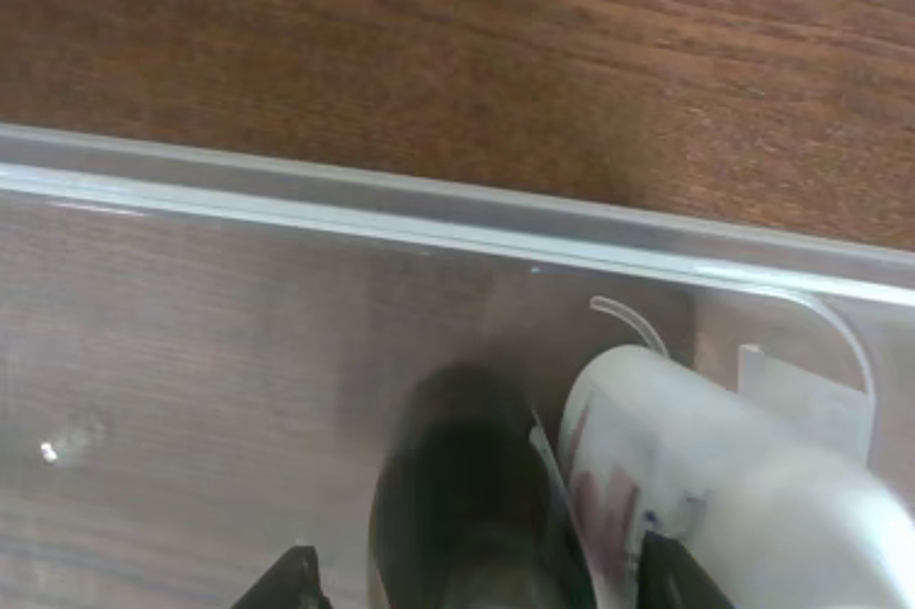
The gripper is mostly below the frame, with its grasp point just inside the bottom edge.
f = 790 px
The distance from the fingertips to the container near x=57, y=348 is 13 cm.
